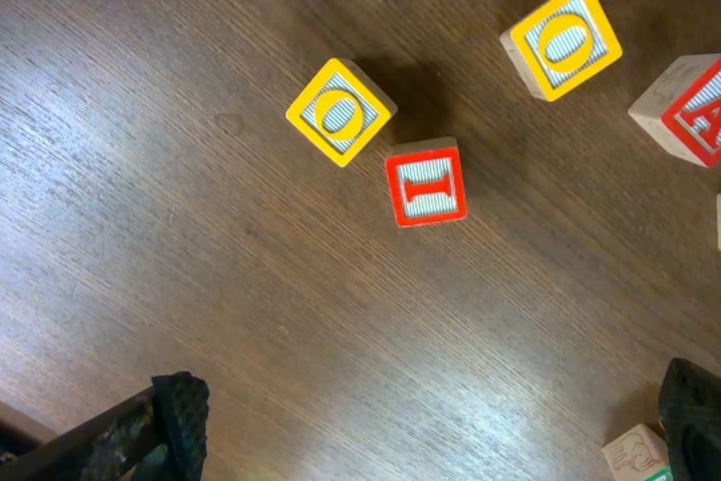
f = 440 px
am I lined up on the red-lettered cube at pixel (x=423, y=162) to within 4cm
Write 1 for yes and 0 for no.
1
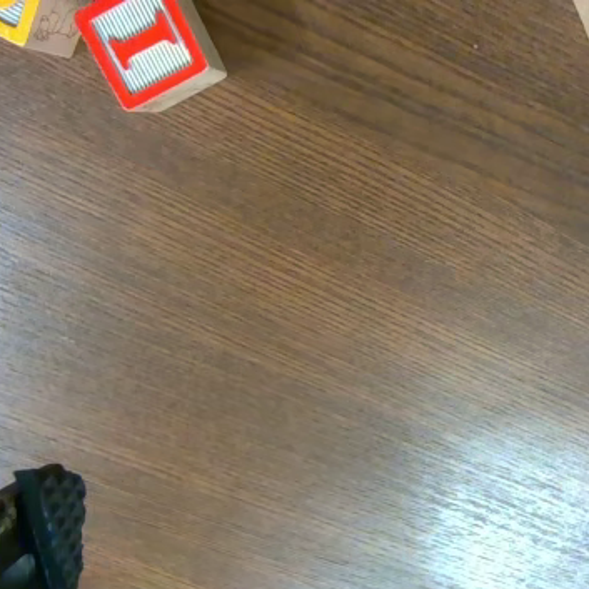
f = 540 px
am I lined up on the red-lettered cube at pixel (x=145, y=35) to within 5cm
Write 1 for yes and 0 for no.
0
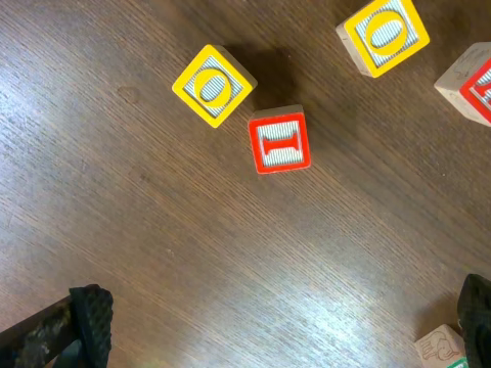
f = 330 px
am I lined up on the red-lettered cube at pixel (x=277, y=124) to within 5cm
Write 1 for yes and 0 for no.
1
